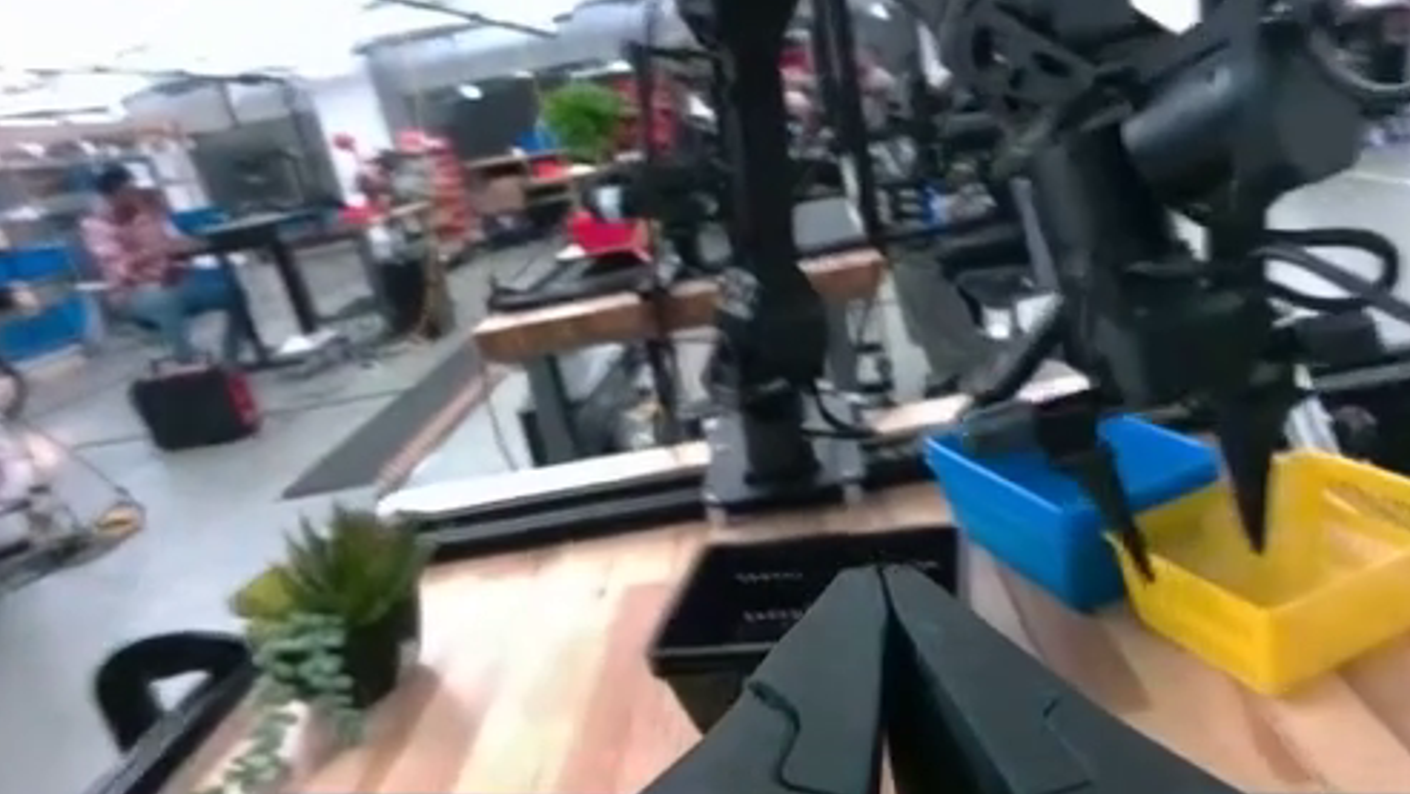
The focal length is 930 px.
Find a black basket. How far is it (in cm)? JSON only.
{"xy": [755, 586], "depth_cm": 54.2}
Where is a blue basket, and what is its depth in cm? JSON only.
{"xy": [1021, 505], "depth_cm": 52.7}
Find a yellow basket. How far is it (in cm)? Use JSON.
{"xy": [1276, 614], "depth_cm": 41.9}
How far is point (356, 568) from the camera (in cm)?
54.1
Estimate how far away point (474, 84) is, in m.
4.633
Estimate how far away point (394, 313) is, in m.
4.887
